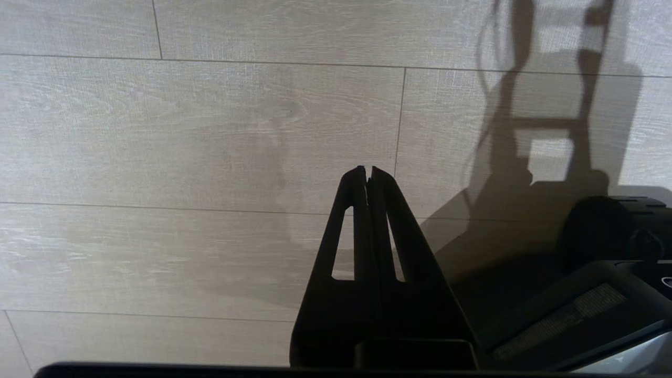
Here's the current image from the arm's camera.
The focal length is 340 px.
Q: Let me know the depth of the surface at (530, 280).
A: 45.1 cm
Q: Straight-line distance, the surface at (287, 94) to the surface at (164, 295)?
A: 37.7 cm
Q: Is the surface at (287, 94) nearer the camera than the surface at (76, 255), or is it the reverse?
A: the surface at (287, 94)
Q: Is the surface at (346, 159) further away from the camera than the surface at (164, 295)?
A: no
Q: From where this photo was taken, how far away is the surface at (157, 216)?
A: 48.2 cm
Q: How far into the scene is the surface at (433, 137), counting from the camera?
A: 42.7 cm
